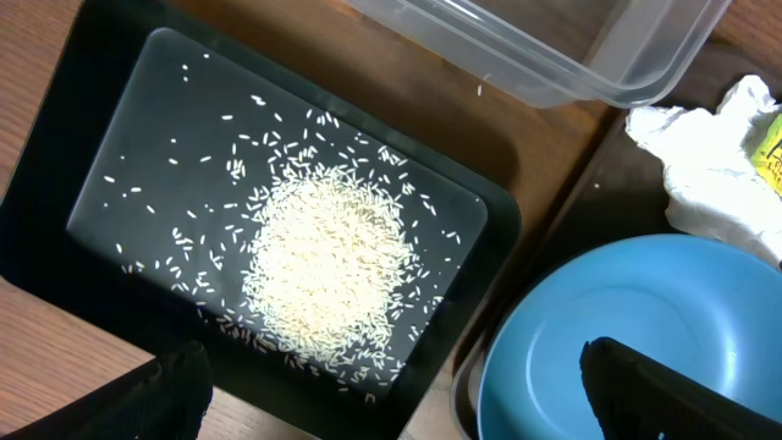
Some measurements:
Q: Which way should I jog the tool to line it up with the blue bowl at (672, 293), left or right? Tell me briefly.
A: I'd say right.
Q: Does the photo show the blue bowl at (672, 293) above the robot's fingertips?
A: Yes.
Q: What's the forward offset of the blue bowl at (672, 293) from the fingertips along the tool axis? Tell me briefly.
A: Still 14.1 cm.
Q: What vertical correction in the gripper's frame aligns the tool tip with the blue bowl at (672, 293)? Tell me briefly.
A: You'd move 8.5 cm down.
